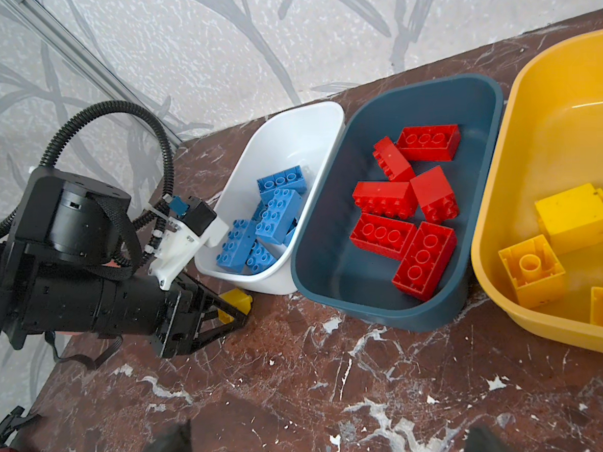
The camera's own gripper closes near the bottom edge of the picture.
**Question:** How far should I advance the hand so its fingertips are level with the small yellow lego at 235,299 (millimeters)? A rough figure will do. Number only.
**Answer:** 284

**Question:** The gripper must shift which way to line up with the small yellow lego at 235,299, left or right?
**Answer:** left

